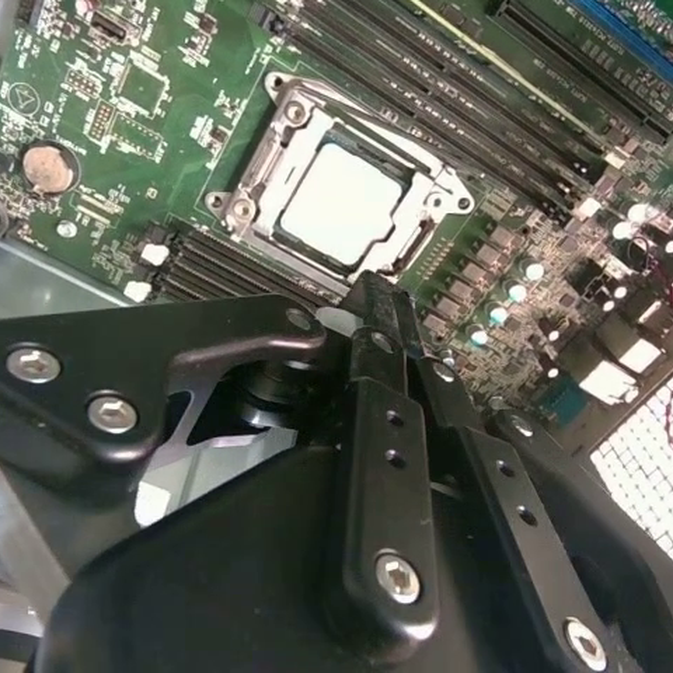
The cpu at [341, 204] measures 44 millimeters across.
